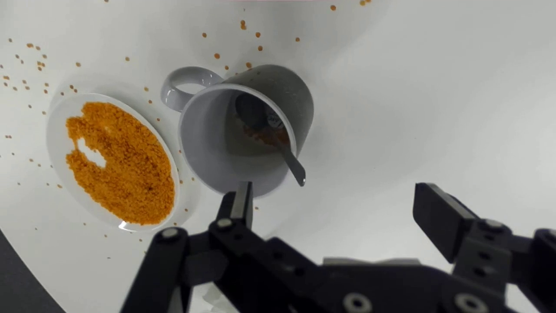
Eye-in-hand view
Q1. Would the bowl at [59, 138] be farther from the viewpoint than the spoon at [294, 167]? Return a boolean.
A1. true

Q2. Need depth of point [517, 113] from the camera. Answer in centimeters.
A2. 24.1 cm

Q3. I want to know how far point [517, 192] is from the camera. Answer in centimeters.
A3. 26.5 cm

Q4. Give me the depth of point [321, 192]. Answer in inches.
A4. 12.6 in

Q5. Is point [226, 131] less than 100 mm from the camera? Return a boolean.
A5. false

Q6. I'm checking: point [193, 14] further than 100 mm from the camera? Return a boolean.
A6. true

